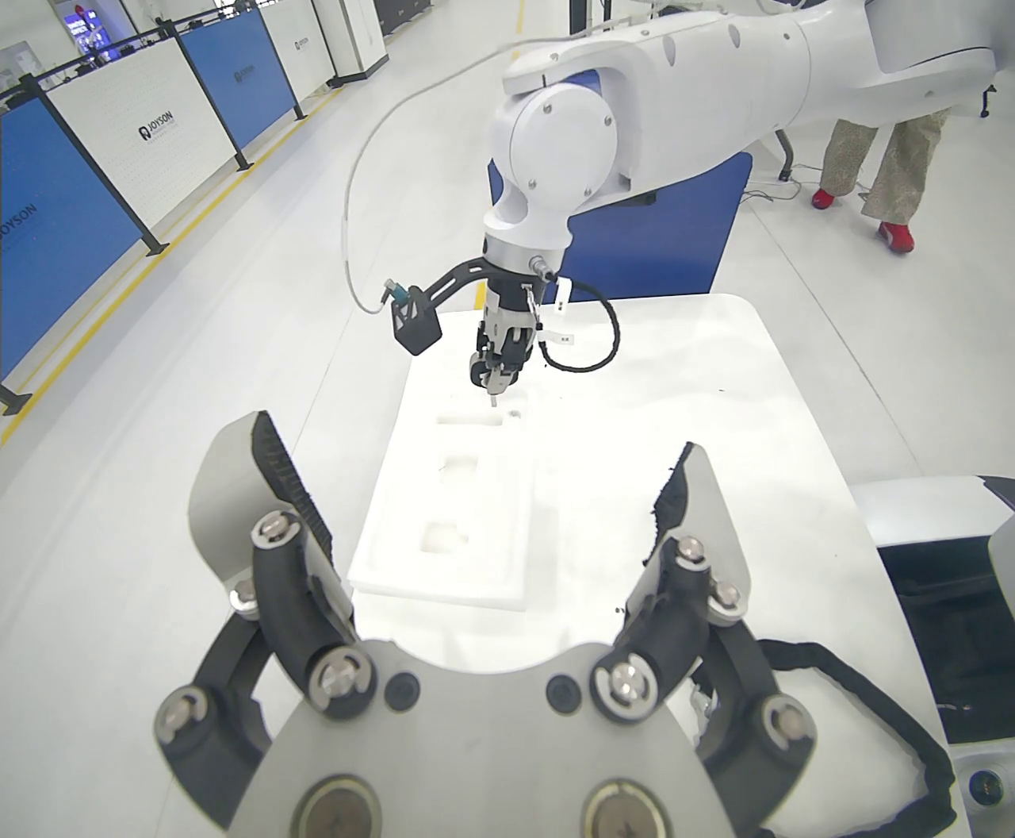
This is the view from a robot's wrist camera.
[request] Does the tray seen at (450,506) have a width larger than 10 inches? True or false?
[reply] False
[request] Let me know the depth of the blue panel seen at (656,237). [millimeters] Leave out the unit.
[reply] 642
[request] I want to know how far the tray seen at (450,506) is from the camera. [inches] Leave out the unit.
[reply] 18.3
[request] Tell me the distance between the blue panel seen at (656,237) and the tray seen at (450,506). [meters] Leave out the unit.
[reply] 0.570
